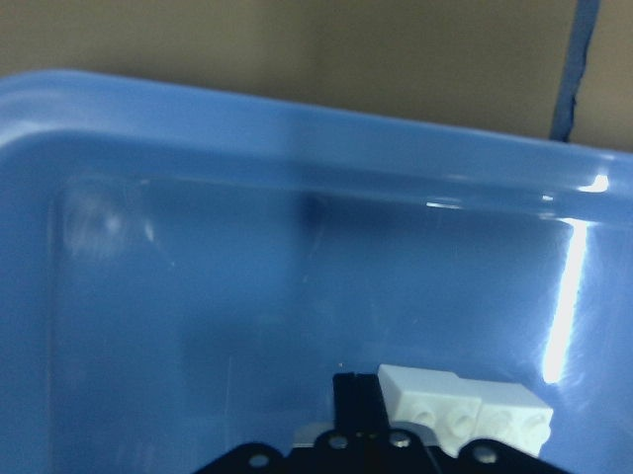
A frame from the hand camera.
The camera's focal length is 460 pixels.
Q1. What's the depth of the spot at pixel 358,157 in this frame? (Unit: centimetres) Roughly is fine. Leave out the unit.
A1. 12

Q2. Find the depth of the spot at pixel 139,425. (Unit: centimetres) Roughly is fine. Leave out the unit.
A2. 15

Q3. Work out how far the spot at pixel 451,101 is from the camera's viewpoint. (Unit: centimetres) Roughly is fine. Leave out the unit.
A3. 16

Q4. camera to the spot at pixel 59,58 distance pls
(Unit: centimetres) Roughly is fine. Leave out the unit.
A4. 13

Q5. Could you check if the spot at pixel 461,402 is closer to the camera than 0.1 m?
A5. No.

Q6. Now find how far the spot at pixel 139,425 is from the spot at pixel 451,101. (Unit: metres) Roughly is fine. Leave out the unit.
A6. 0.15

